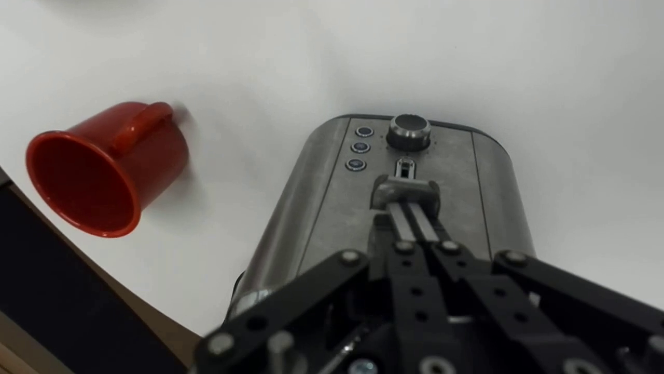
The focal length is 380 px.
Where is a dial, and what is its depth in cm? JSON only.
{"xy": [409, 133], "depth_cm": 23.0}
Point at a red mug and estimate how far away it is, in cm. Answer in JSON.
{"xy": [150, 156], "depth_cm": 29.8}
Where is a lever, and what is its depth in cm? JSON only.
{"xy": [404, 189], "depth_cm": 17.3}
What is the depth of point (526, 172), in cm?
29.7
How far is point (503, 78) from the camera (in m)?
0.27
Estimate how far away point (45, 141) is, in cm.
27.1
